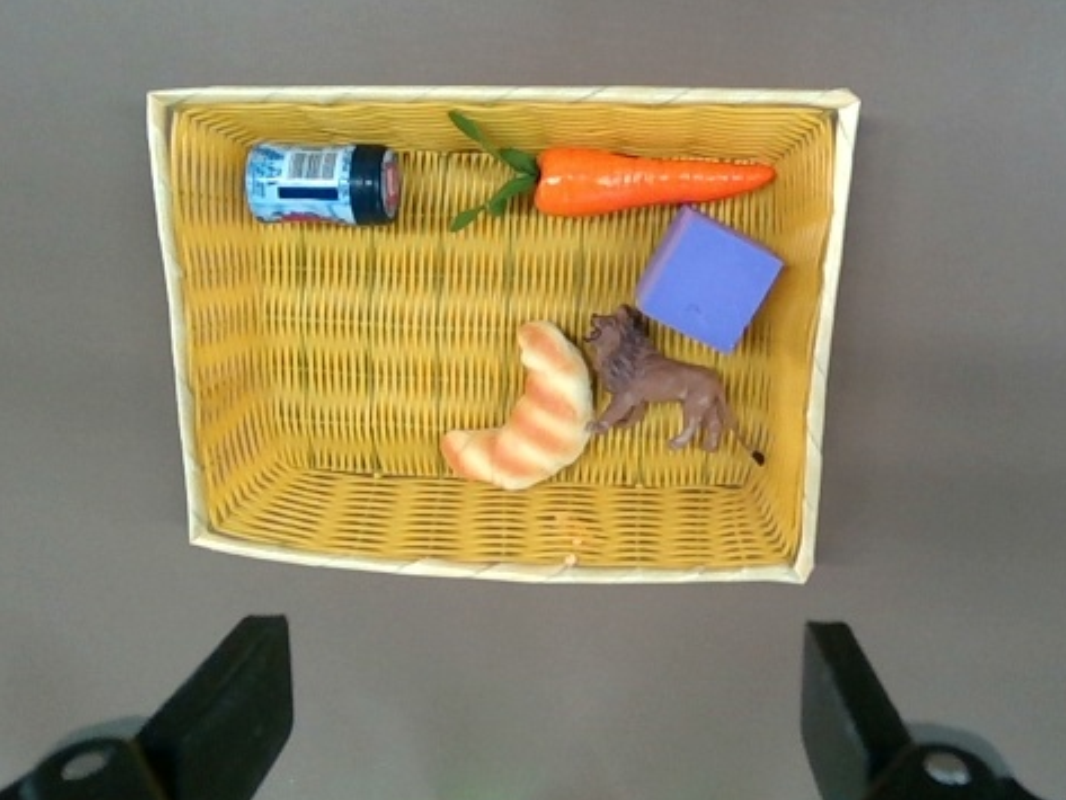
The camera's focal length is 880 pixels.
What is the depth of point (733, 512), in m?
0.561
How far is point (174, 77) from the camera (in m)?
0.535
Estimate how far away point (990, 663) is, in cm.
60.9
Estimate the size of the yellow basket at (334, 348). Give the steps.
Real span: about 38.0 cm
Opposite edges: (174, 334), (830, 334)
Span in pixels = 830 - 174 = 656 px
